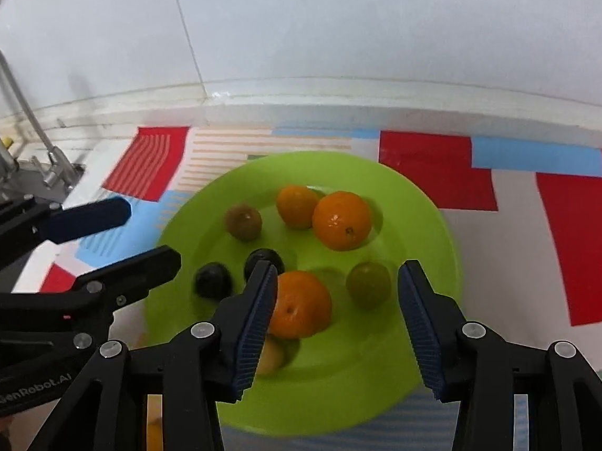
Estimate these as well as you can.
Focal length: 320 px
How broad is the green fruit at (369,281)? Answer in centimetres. 2.6 centimeters
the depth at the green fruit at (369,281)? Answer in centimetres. 18.4 centimeters
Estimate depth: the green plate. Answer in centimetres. 15.8 centimeters
